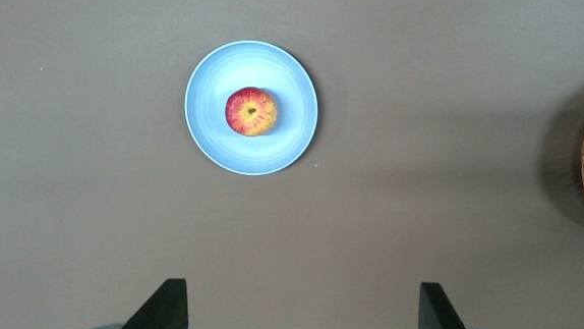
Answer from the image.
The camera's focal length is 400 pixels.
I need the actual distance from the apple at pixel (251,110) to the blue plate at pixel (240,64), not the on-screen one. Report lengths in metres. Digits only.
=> 0.091
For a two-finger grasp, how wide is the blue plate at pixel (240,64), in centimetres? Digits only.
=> 19.7
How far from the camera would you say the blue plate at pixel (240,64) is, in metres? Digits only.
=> 0.587
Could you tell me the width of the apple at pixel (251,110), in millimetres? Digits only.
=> 71
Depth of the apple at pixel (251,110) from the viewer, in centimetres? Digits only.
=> 54.0
